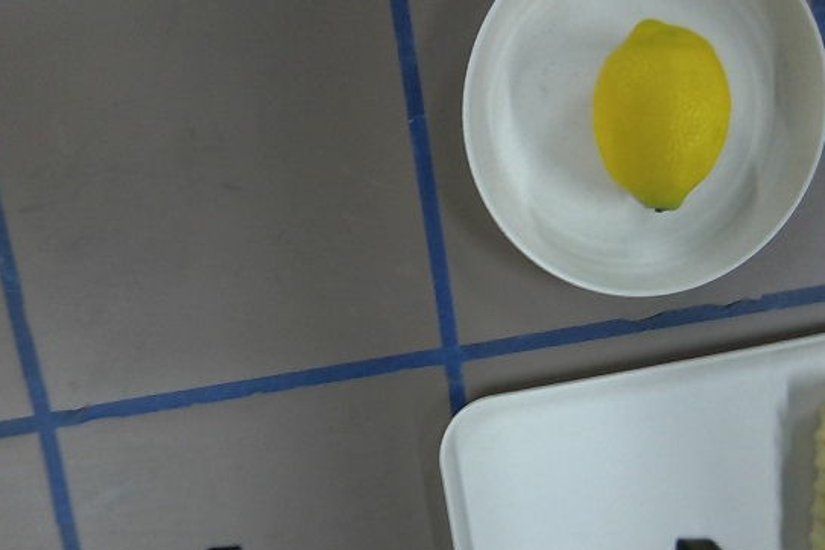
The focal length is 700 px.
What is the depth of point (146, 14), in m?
0.38
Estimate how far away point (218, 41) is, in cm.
38.0
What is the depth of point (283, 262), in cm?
39.9
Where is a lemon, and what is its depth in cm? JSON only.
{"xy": [661, 122], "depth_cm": 33.7}
